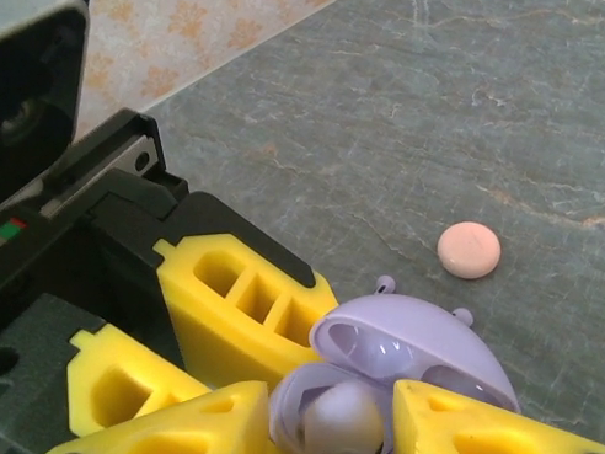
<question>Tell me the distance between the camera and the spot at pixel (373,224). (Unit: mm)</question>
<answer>Maybe 434 mm.</answer>
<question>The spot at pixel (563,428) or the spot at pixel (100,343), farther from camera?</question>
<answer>the spot at pixel (563,428)</answer>
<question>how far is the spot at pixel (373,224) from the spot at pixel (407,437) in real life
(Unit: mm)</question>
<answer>Best guess: 357 mm.</answer>
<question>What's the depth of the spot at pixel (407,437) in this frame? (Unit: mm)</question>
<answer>I'd say 82 mm.</answer>
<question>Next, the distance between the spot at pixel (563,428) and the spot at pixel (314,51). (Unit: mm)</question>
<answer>About 491 mm apart.</answer>
